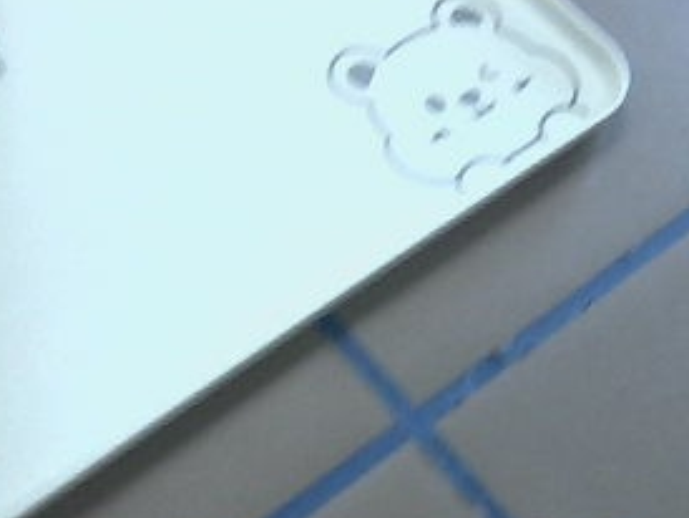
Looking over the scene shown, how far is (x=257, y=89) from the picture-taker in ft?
1.817

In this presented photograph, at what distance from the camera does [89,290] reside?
1.585 feet

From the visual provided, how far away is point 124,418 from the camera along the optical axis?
449mm

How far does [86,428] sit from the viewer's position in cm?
44.7

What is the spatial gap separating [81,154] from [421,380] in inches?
7.01

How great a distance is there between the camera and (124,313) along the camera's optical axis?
479mm

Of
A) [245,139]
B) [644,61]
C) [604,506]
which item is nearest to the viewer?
[604,506]

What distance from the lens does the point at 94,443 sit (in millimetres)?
441

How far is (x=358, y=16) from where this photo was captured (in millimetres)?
588

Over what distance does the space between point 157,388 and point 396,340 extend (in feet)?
0.318

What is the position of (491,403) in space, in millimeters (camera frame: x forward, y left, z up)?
(472, -60, -59)

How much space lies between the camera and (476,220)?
52.5 centimetres

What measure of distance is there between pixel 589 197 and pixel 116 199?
21.2 centimetres

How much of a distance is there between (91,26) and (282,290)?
0.169 meters

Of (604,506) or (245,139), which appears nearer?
(604,506)

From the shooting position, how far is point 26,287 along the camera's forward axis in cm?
48.1

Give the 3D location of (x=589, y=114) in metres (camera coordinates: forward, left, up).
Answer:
(0.567, -0.120, 0.071)

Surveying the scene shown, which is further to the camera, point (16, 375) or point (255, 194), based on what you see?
point (255, 194)

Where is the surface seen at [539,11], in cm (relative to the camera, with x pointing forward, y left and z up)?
(60.5, -10.1, 12.9)

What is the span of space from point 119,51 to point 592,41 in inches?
9.21

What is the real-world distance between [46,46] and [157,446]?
208 millimetres

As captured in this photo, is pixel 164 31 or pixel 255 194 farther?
pixel 164 31

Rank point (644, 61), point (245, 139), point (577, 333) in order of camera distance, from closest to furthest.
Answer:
1. point (577, 333)
2. point (245, 139)
3. point (644, 61)
